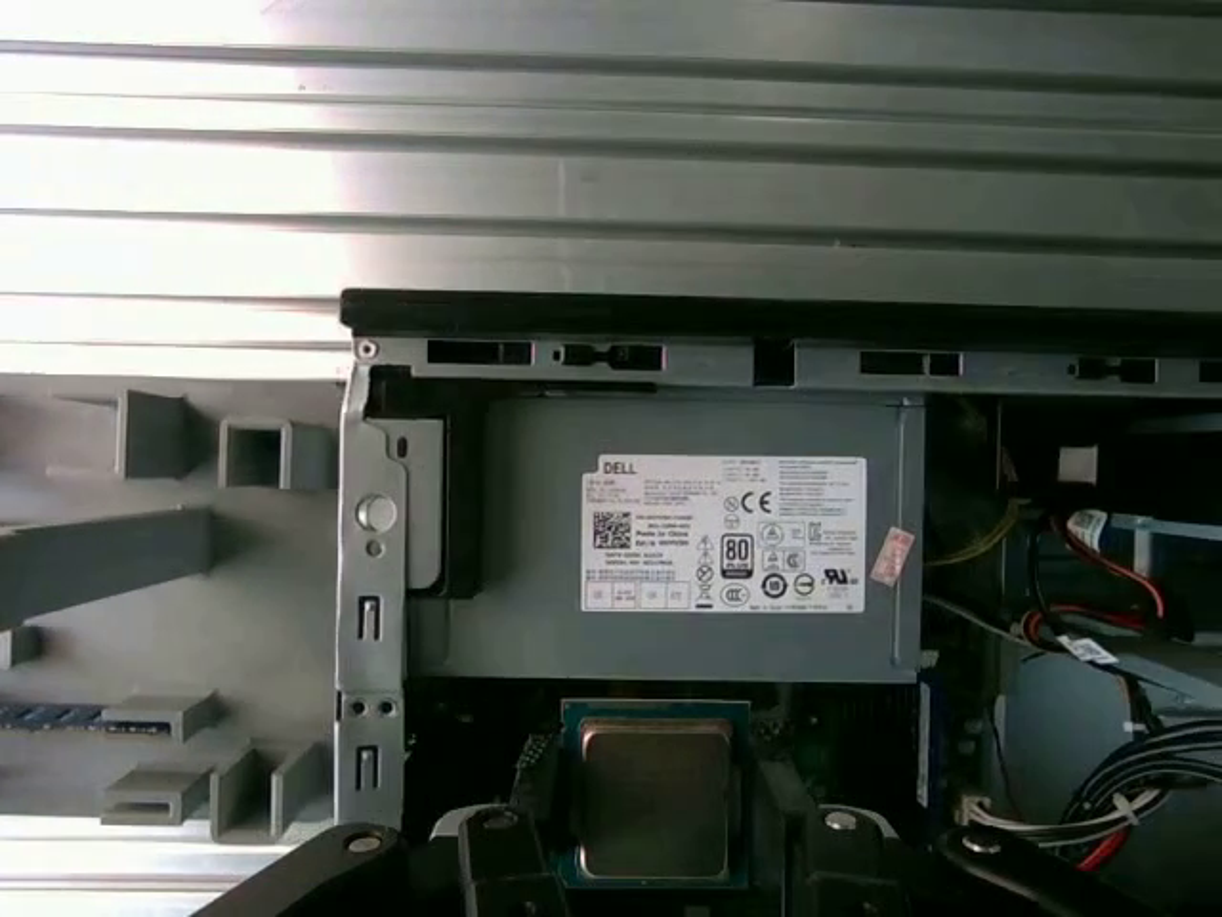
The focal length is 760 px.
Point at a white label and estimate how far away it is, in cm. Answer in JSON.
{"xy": [688, 537], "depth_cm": 20.6}
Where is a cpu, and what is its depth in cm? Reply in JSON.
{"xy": [653, 791], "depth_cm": 14.7}
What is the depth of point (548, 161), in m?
0.36
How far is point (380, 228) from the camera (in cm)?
36.1
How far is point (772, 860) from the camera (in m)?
0.12
